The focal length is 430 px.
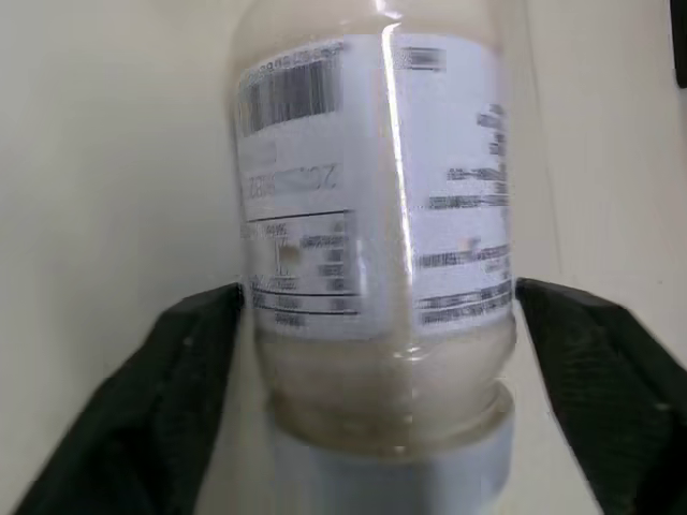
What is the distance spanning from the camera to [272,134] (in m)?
0.07

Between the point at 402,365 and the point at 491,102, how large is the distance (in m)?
0.05

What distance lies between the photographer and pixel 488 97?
83 mm

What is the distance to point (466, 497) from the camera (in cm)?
7.7

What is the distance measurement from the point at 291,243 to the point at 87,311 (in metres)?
0.05

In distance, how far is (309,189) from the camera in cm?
7.0

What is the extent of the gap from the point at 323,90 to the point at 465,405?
0.200ft

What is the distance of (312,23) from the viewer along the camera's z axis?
0.07 metres

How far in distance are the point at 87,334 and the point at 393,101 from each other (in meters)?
0.07

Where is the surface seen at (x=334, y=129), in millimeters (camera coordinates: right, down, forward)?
(-1, -21, 68)

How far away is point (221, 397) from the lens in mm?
80

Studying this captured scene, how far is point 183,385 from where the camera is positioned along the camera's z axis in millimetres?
65

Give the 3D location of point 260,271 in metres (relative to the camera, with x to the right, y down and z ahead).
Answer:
(-0.015, 0.002, 0.079)

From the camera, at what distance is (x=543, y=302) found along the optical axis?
3.36 inches

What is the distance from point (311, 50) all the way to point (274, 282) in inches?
1.54

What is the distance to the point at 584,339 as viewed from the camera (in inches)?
2.86

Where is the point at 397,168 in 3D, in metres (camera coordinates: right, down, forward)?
(0.009, -0.014, 0.068)

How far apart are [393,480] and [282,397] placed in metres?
0.03
